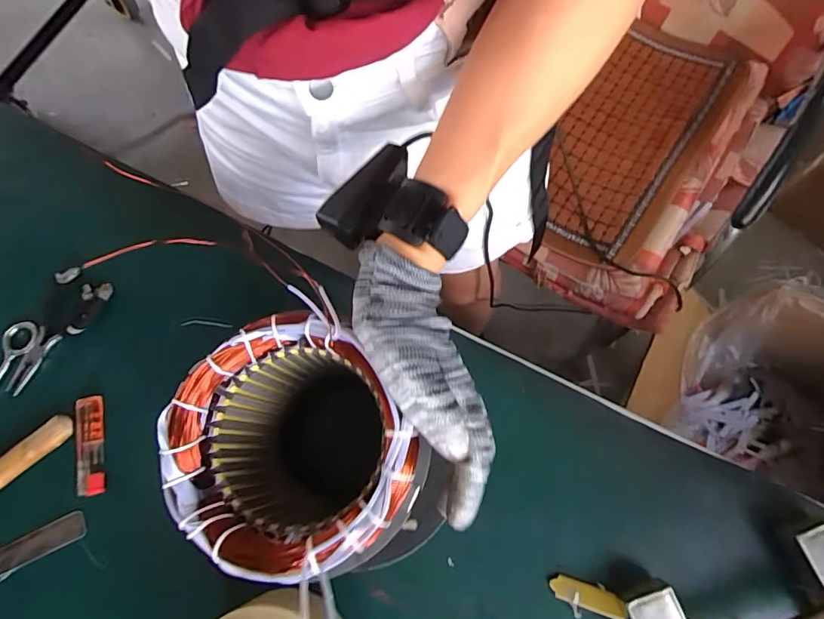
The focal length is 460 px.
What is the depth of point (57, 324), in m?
0.446
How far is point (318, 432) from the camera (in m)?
0.253
